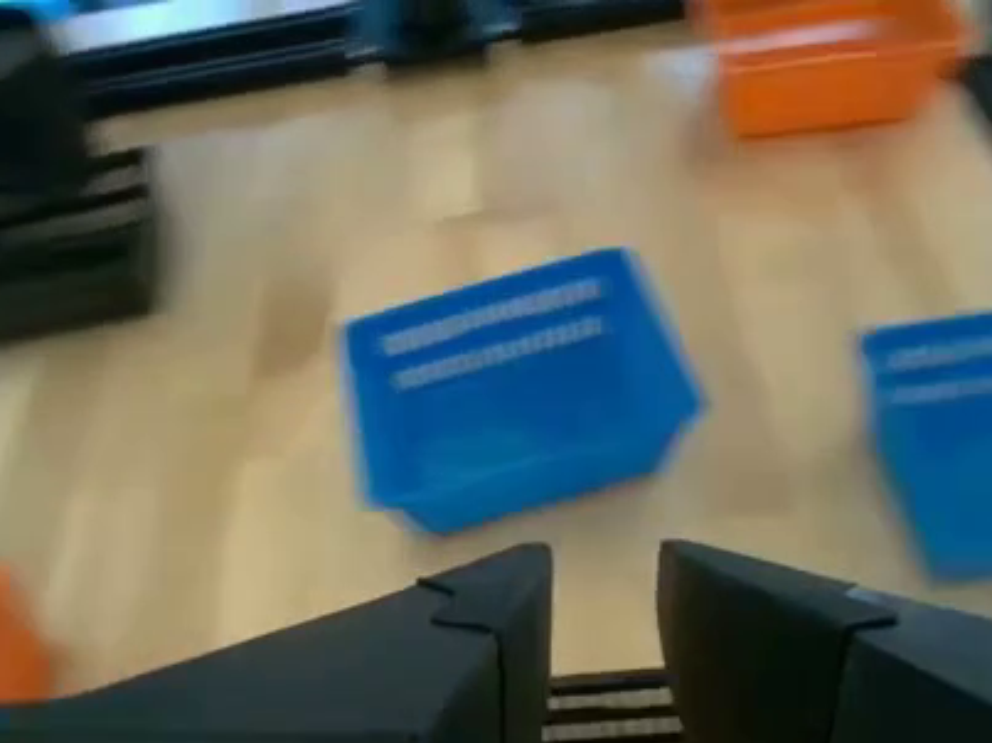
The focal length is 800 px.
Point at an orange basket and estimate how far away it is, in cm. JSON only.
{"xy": [830, 62], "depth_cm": 51.4}
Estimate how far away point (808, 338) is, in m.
0.45
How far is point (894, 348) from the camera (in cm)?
37.5
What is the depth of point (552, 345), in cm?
44.3
